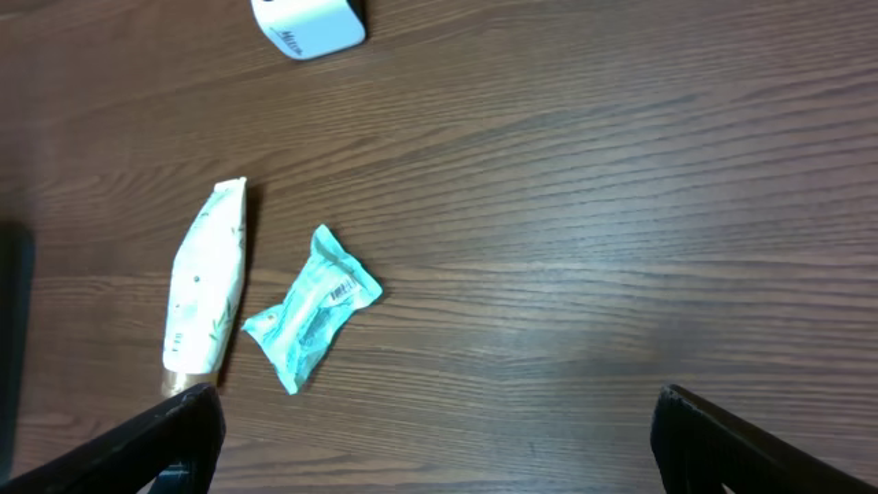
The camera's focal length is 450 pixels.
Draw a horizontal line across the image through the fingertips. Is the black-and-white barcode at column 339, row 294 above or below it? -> above
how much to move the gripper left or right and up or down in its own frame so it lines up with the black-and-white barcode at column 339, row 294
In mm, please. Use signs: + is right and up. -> (-82, -122)
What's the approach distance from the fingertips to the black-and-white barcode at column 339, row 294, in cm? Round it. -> 25
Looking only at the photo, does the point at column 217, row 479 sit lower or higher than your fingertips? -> lower
